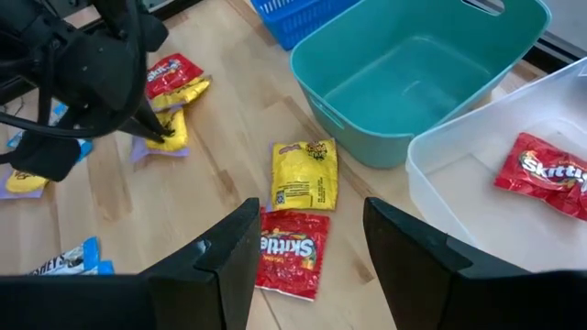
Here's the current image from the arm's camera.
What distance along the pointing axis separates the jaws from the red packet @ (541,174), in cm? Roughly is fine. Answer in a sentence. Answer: Projected onto the approach axis, the distance from the fingertips to the red packet @ (541,174) comes to 13 cm.
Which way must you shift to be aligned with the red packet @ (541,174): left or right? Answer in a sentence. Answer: For alignment with the red packet @ (541,174), the direction of travel is right.
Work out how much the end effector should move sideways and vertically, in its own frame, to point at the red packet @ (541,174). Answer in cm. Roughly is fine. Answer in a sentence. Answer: The sideways and vertical offset from the gripper's axis to the red packet @ (541,174) is 20 cm to the right and 4 cm down.
